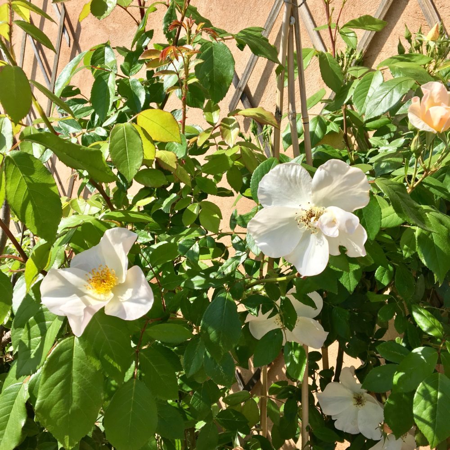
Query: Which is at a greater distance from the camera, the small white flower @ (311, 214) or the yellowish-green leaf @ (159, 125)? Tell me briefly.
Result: The yellowish-green leaf, by depth.
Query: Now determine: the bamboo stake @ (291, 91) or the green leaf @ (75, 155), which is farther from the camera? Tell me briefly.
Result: It's the bamboo stake.
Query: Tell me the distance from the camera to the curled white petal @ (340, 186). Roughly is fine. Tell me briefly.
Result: 52 cm or so.
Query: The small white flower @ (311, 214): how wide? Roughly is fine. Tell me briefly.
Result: 9 cm
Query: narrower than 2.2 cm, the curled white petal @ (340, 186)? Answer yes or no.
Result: No.
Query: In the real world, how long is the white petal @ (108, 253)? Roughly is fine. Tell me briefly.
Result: I'd guess 5 cm.
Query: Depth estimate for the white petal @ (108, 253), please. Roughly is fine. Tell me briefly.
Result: I'd estimate 53 cm.
